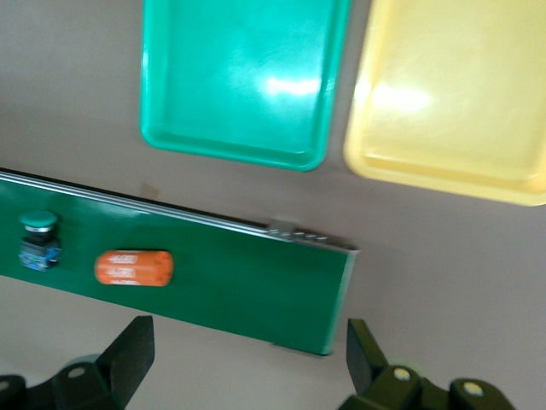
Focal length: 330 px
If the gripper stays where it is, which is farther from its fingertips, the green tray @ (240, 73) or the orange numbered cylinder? green tray
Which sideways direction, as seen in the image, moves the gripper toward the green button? left
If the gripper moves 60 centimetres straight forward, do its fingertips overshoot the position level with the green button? yes
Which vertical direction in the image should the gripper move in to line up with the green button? up
